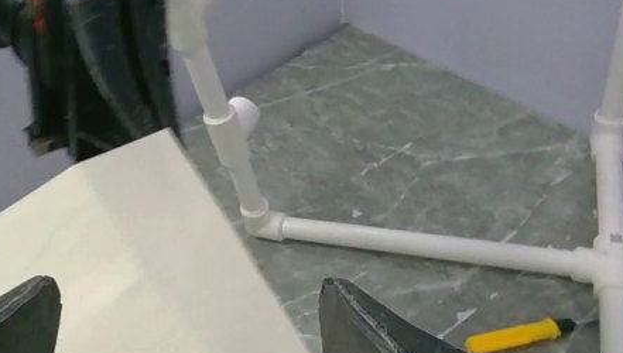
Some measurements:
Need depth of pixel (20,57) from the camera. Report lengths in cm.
Around 31 cm
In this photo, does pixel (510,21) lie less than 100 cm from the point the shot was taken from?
Yes
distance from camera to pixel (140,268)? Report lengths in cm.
Around 23 cm
